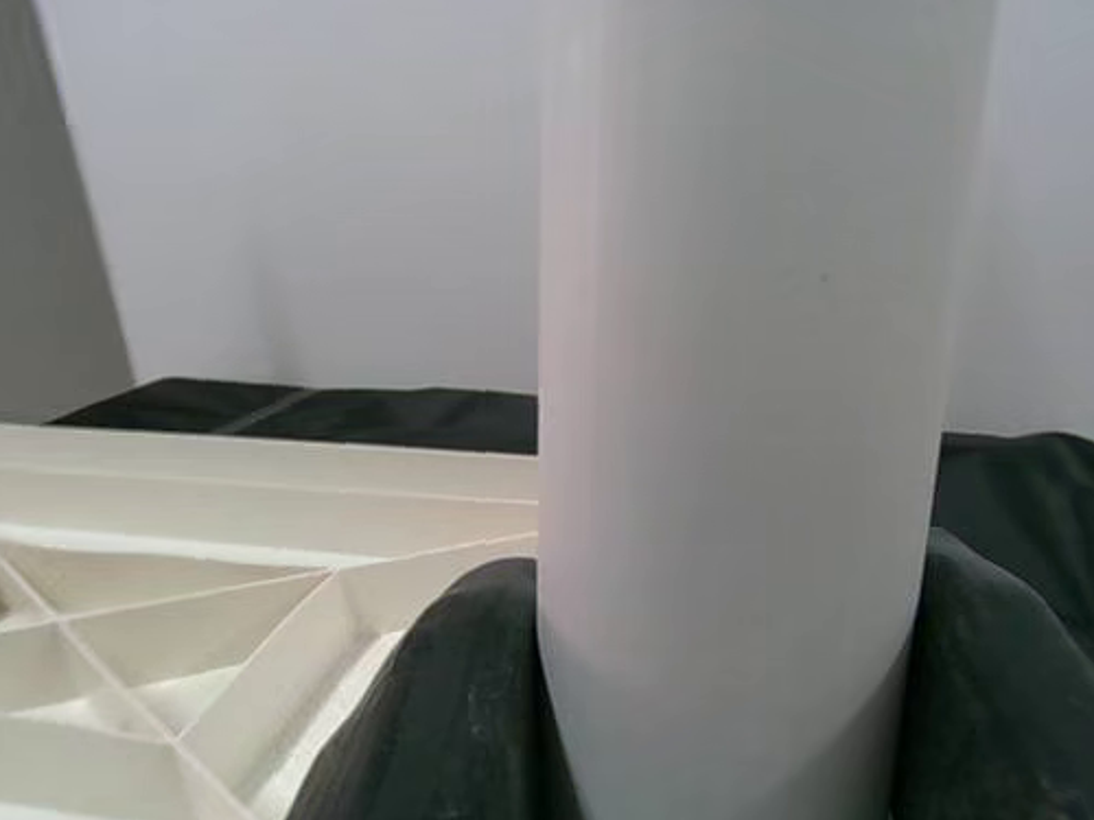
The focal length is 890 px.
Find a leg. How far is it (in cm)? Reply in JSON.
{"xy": [747, 425], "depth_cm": 6.2}
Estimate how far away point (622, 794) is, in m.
0.071
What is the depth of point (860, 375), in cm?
6.3
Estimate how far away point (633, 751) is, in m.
0.069
